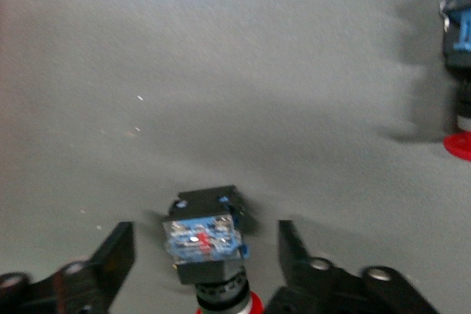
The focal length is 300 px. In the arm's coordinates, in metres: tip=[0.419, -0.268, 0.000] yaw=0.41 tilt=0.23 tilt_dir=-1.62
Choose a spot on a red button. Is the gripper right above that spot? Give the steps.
Red button: at (206, 241)
Going straight down, the gripper lands at: (207, 245)
Gap right in the picture ≈ 0.003 m
Gap up in the picture ≈ 0.017 m
Picture right, in the arm's axes = (cos(yaw), sin(yaw)) = (cos(0.41), sin(0.41)) = (0.917, 0.399)
Picture up, in the arm's axes = (-sin(yaw), cos(yaw)) = (-0.399, 0.917)
Move = gap right × picture right + gap up × picture up = 0.003 × (0.917, 0.399) + 0.017 × (-0.399, 0.917) = (-0.004, 0.017) m
New position = tip + move = (0.419, -0.268) + (-0.004, 0.017) = (0.415, -0.251) m
Distance to move = √((-0.004)² + 0.017²) = 0.017 m
Lined up (within 0.02 m)? 0.017 < 0.02, so yes
